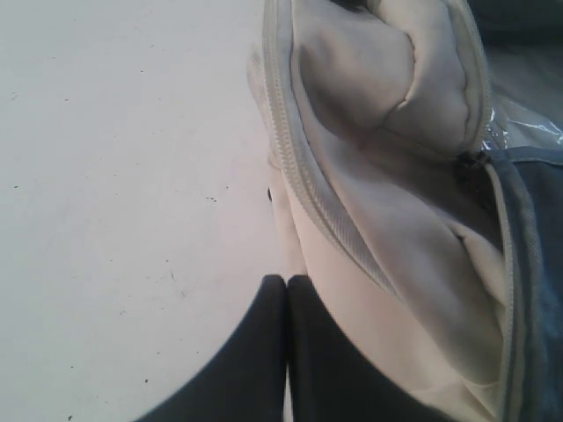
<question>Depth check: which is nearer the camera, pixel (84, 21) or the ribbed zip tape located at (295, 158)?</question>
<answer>The ribbed zip tape located at (295, 158)</answer>
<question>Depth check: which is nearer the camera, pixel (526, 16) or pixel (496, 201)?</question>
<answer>Pixel (496, 201)</answer>
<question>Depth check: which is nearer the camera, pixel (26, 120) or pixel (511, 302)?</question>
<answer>Pixel (511, 302)</answer>
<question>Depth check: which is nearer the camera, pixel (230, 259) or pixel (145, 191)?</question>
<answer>Pixel (230, 259)</answer>
